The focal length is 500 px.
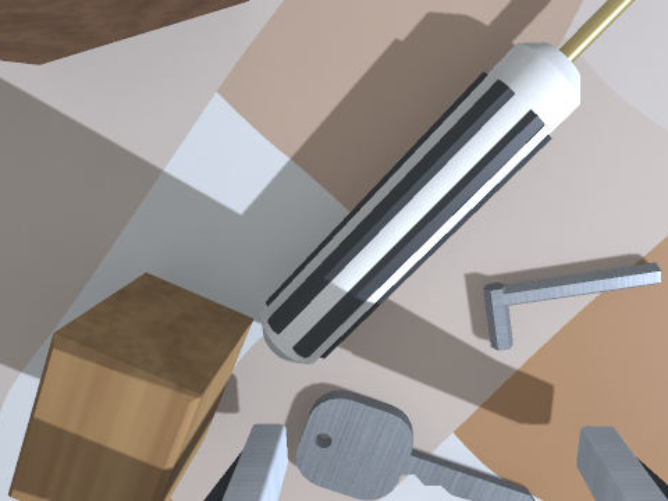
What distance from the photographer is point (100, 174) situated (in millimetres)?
110

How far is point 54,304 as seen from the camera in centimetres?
12.0

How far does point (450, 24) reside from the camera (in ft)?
0.306

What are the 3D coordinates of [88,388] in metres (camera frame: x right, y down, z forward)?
(-0.040, 0.023, 0.085)

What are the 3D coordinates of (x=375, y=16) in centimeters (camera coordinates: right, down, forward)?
(0.8, -4.4, 9.4)

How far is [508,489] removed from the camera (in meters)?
0.116

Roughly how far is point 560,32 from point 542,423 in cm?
8.4

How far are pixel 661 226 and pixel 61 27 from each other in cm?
11.6

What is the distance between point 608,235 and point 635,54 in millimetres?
35

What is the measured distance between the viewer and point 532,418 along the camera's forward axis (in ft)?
0.372

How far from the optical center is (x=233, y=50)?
3.92 inches

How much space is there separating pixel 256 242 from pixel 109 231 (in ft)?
0.108

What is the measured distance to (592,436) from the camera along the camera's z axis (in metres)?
0.099

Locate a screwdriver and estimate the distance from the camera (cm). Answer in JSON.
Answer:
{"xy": [429, 194], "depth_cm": 8.7}

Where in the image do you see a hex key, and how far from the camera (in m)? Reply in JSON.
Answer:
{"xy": [557, 290], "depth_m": 0.100}

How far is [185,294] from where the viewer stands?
0.111m

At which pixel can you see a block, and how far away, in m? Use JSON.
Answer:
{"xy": [128, 395], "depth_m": 0.084}
